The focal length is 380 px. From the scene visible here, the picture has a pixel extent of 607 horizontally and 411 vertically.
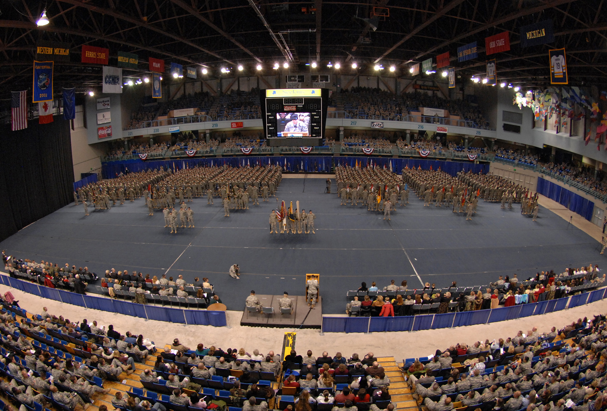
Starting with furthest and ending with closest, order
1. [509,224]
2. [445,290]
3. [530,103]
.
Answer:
[530,103], [509,224], [445,290]

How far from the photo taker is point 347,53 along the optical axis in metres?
34.7

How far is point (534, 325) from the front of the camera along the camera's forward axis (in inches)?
563

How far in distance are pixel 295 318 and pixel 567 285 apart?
11806 millimetres

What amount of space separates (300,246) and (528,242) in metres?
13.2

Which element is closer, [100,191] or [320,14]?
[320,14]

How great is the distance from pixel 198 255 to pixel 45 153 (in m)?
19.0

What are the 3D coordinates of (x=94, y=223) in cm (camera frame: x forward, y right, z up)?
(2620, -1424, -125)

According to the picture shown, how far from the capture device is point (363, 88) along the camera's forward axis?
49.1 meters

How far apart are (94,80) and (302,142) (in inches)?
809

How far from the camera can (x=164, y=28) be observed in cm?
2114

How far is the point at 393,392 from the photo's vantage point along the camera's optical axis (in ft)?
34.4

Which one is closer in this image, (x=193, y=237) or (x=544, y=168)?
(x=193, y=237)

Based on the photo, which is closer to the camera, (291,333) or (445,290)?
(291,333)

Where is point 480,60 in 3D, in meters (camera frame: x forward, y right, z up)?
(29.27, 13.52, 11.07)

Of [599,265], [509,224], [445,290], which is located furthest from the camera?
[509,224]

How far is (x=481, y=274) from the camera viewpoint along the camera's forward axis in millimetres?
18078

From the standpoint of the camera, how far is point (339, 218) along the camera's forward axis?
26.0 metres

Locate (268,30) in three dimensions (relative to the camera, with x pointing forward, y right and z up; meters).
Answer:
(21.94, -2.02, 10.01)

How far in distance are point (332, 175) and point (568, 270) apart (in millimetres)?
25918

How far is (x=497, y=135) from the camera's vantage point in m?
42.8

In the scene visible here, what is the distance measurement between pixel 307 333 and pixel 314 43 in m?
24.2

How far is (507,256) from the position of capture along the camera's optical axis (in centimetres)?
2009
